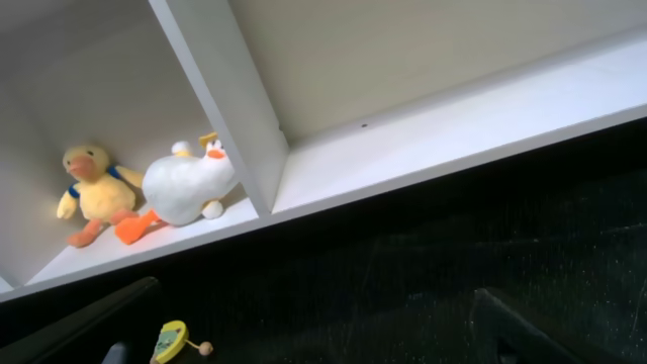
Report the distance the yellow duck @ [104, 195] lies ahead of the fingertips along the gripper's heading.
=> Depth-wise, along the approach, the yellow duck @ [104, 195] lies in front of the fingers by 11.4 in.
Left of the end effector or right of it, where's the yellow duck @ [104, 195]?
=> For alignment with the yellow duck @ [104, 195], the direction of travel is left.
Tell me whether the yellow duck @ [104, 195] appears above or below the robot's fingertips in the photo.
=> In the photo, the yellow duck @ [104, 195] is above the robot's fingertips.
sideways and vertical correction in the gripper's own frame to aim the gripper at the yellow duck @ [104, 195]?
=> The sideways and vertical offset from the gripper's axis to the yellow duck @ [104, 195] is 11.3 in left and 5.5 in down.
